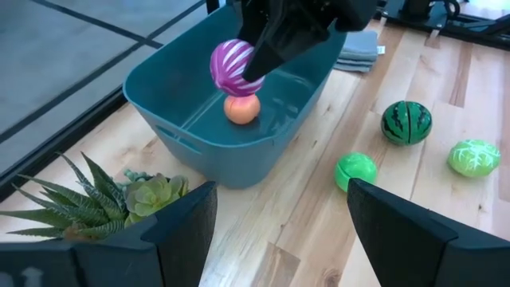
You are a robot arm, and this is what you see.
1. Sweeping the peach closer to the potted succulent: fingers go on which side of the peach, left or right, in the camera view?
right
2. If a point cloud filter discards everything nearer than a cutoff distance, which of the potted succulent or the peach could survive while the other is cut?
the peach
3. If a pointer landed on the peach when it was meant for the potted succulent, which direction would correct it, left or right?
left
